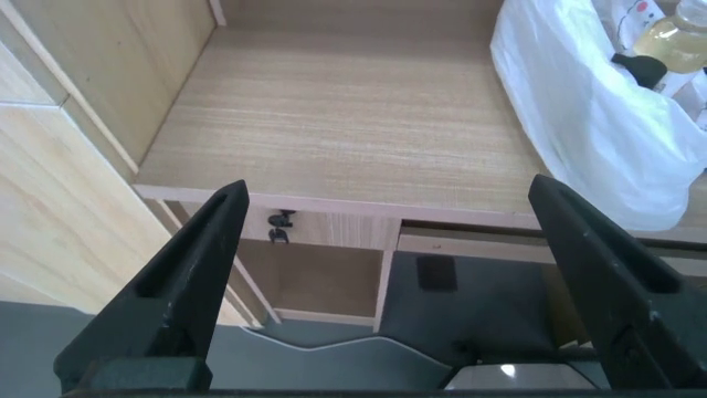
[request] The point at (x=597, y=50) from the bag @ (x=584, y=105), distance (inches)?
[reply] 2.6 in
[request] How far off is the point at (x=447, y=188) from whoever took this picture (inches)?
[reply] 16.2 in
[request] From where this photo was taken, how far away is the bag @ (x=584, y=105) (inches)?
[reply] 12.8 in
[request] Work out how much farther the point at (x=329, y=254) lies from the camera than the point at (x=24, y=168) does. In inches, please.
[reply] 23.8 in
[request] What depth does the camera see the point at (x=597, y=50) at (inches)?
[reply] 13.4 in
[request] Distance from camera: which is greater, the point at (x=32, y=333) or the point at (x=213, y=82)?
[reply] the point at (x=32, y=333)
